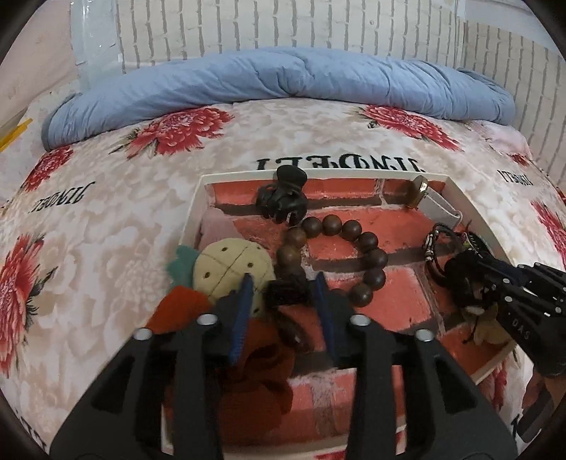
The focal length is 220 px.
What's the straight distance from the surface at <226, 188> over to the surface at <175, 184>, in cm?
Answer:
About 9.2 cm, straight-line.
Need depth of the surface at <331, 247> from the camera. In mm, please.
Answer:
196 mm from the camera.
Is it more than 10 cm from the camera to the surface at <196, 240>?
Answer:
yep
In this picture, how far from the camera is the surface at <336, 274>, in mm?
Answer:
Close to 177 mm.
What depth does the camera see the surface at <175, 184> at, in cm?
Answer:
About 26.4 cm.
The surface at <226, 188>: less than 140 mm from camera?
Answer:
nope
